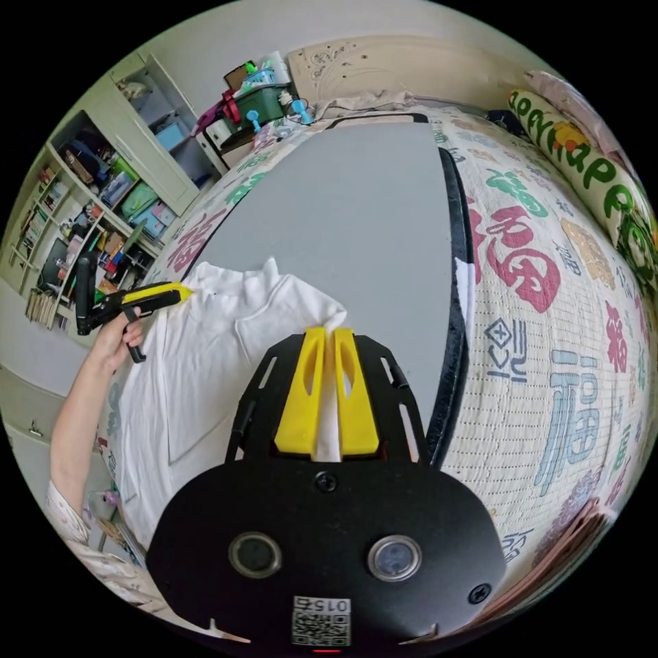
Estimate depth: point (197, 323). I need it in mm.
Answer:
250 mm.
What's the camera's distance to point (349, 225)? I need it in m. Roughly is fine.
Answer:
0.25 m.
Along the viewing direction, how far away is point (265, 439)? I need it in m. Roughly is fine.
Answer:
0.06 m.
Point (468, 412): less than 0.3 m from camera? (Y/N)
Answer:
Y.
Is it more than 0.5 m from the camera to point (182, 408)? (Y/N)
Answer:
N.
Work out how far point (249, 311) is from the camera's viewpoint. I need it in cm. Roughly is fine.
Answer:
22 cm.
